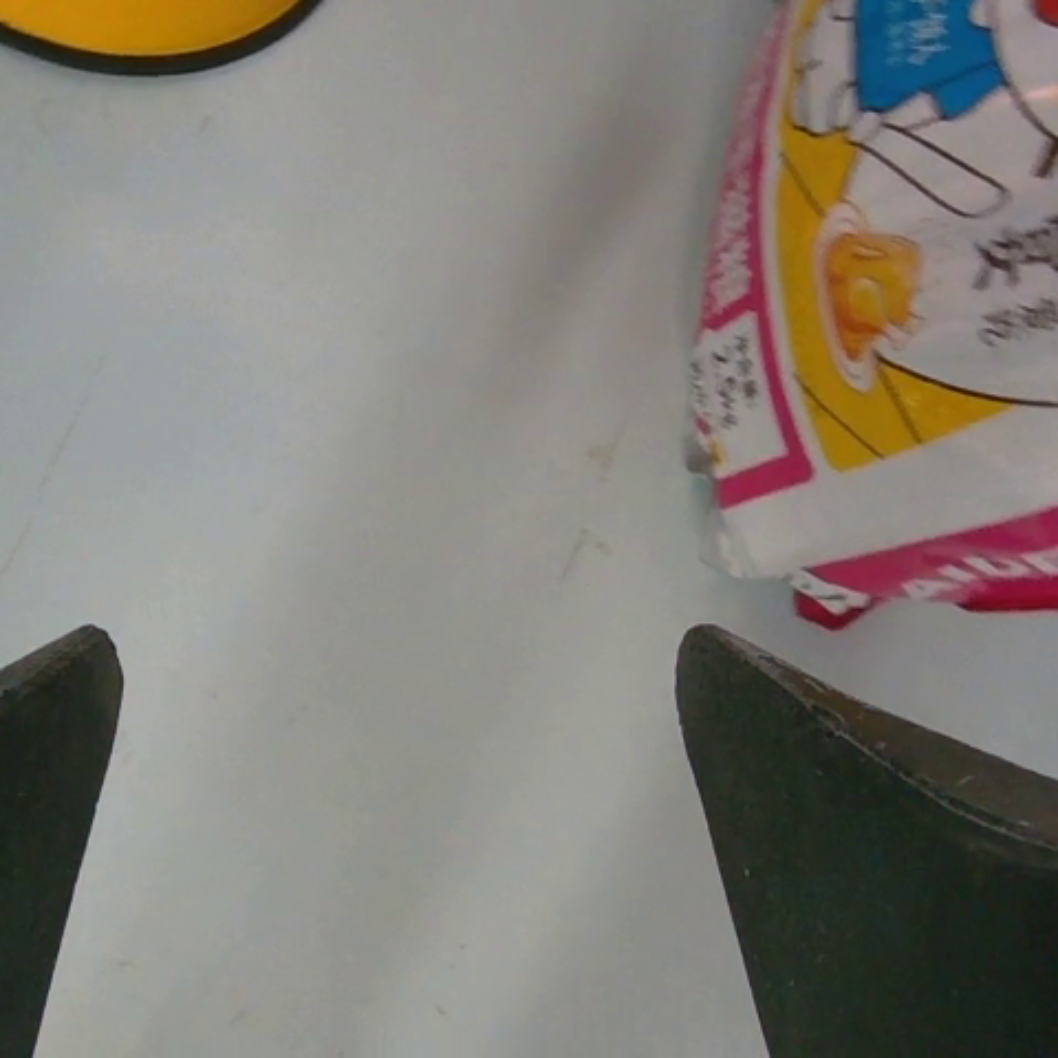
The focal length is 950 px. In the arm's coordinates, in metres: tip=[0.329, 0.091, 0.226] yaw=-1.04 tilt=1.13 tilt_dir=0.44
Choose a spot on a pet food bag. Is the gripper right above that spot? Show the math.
Pet food bag: pixel (1008, 375)
Going straight down, the gripper lands at: (287, 715)
Offset right in the image ≈ 0.189 m
Offset up in the image ≈ 0.087 m
Image right, in the arm's axes = (cos(yaw), sin(yaw)) = (cos(-1.04), sin(-1.04)) = (0.506, -0.862)
Image up, in the arm's axes = (-sin(yaw), cos(yaw)) = (0.862, 0.506)
Move = offset right × image right + offset up × image up = 0.189 × (0.506, -0.862) + 0.087 × (0.862, 0.506) = (0.171, -0.119) m
Goal = tip + move = (0.329, 0.091) + (0.171, -0.119) = (0.500, -0.028) m
Distance to move = √(0.171² + (-0.119)²) = 0.208 m
Lined up (within 0.02 m)? 0.208 ≥ 0.02, so no
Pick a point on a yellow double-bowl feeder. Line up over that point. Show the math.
Yellow double-bowl feeder: pixel (104, 45)
Going straight down, the gripper lands at: (287, 715)
Offset right in the image ≈ -0.084 m
Offset up in the image ≈ 0.272 m
Image right, in the arm's axes = (cos(yaw), sin(yaw)) = (cos(-1.04), sin(-1.04)) = (0.506, -0.862)
Image up, in the arm's axes = (-sin(yaw), cos(yaw)) = (0.862, 0.506)
Move = offset right × image right + offset up × image up = -0.084 × (0.506, -0.862) + 0.272 × (0.862, 0.506) = (0.192, 0.210) m
Goal = tip + move = (0.329, 0.091) + (0.192, 0.210) = (0.521, 0.301) m
Distance to move = √(0.192² + 0.210²) = 0.285 m
Lined up already (within 0.02 m)? 0.285 ≥ 0.02, so no
